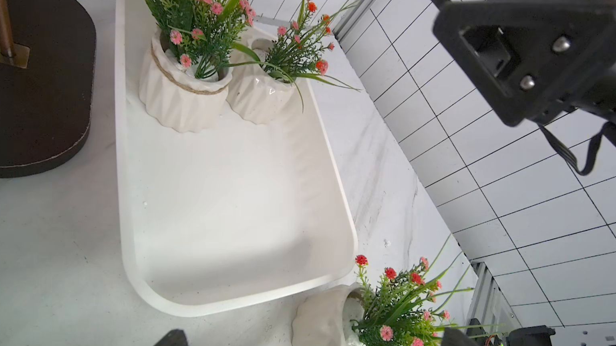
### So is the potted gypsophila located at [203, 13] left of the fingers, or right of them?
Left.

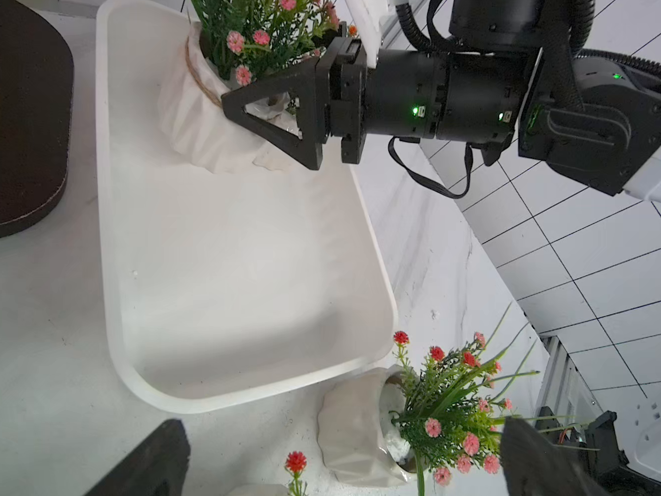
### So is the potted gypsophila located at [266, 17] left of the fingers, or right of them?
Left.

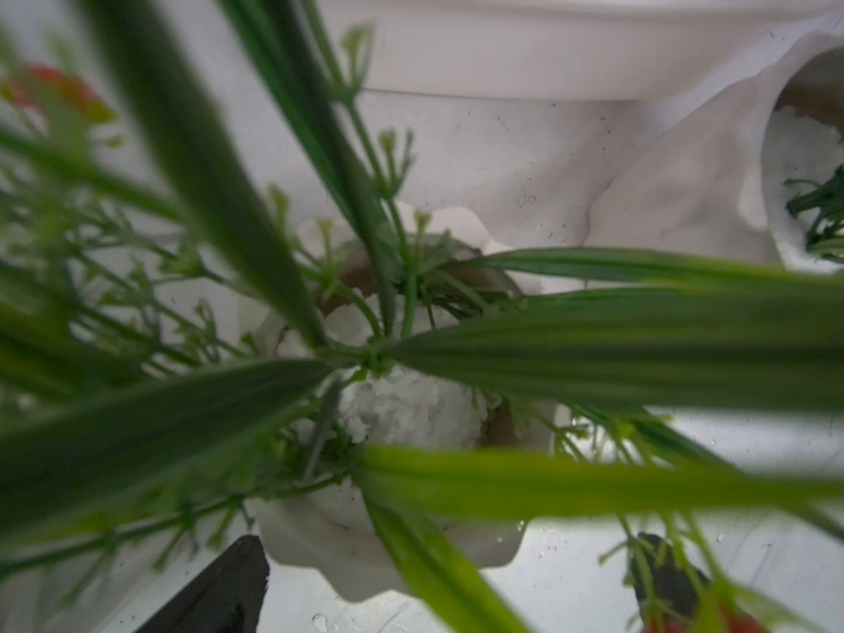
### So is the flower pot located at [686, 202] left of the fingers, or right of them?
Right.

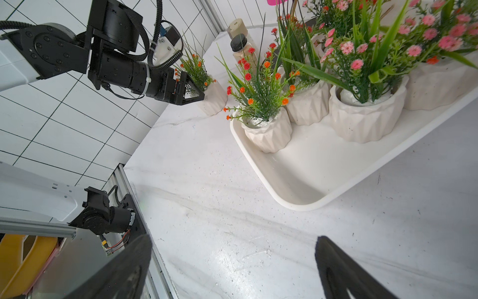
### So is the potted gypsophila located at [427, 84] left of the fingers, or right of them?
Right.

